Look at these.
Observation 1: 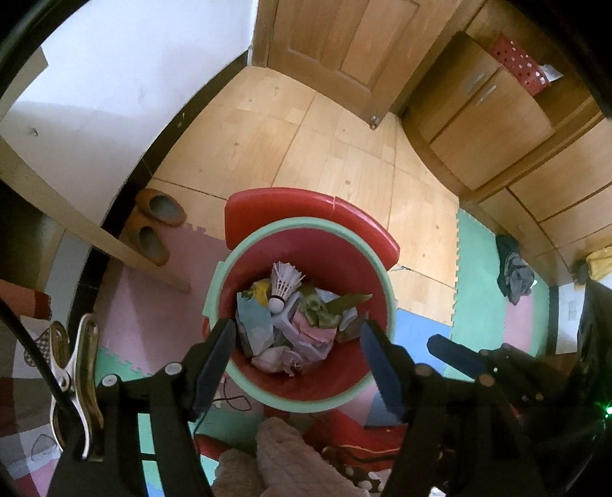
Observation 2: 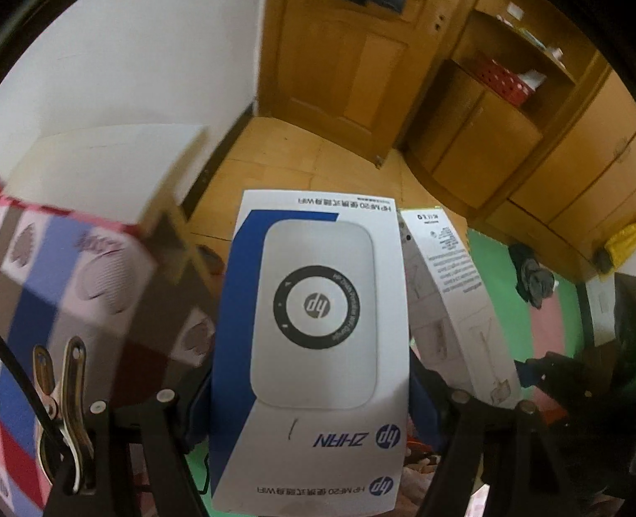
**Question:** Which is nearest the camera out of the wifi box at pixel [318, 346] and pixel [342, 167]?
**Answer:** the wifi box at pixel [318, 346]

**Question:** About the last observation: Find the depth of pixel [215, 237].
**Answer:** 1.018 meters

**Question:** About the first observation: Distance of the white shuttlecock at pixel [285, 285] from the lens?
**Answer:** 0.387 meters

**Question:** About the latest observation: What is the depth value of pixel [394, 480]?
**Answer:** 0.067 meters

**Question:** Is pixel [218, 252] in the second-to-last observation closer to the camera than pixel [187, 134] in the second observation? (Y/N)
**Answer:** N

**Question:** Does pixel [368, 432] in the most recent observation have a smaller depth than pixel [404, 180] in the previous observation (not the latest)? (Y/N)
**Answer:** Y

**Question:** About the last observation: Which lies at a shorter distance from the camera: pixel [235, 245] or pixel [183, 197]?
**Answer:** pixel [235, 245]

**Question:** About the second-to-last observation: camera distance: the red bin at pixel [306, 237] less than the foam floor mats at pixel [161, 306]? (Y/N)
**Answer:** Y

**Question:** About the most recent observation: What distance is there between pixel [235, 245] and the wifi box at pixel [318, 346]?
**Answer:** 0.055 meters

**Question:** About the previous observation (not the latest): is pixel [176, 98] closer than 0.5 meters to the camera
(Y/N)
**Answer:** N

